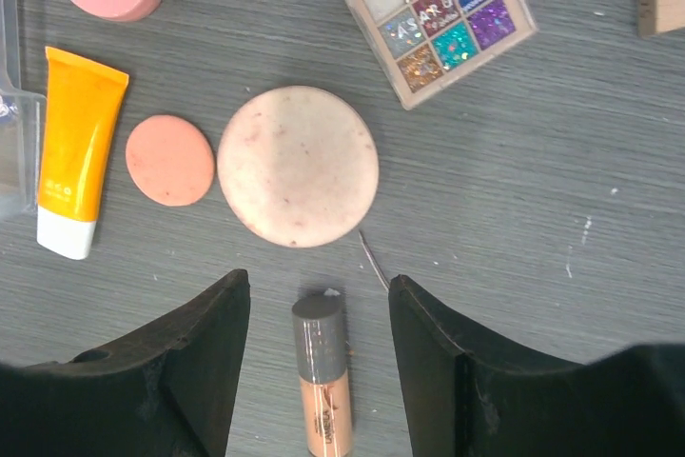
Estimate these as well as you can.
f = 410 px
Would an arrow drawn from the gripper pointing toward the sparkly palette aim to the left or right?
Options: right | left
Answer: right
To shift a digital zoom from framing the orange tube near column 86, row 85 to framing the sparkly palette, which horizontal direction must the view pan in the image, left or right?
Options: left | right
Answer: right
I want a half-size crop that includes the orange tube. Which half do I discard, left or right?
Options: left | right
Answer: right
